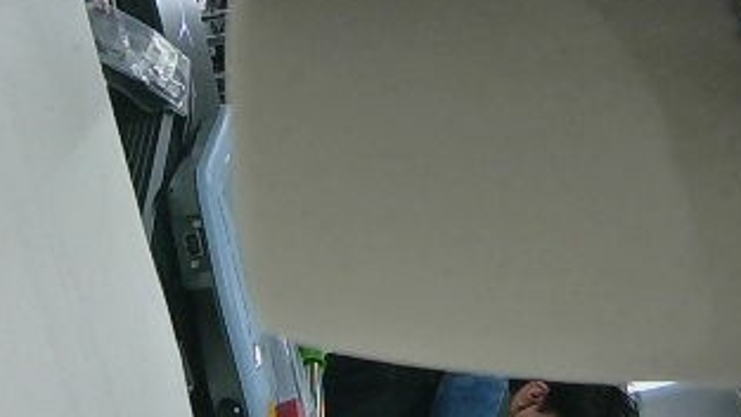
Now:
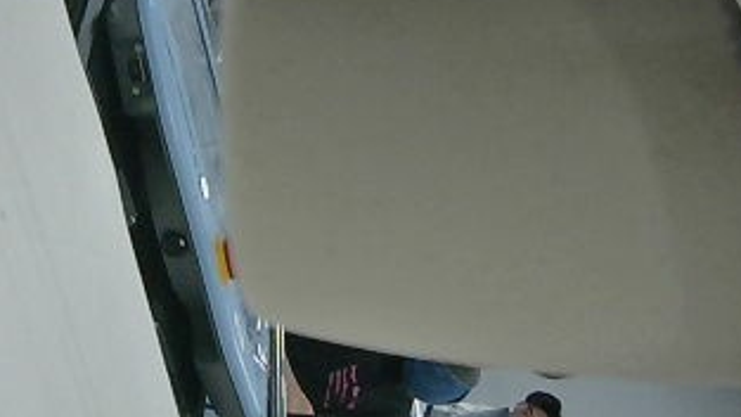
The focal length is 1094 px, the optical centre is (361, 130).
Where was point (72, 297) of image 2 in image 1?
out of view
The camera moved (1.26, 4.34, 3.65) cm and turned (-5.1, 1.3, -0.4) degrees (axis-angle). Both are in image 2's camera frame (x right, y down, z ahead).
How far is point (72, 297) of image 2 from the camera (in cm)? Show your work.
In image 1: out of view, so can't triangulate
Depth ≈ 43.1 cm
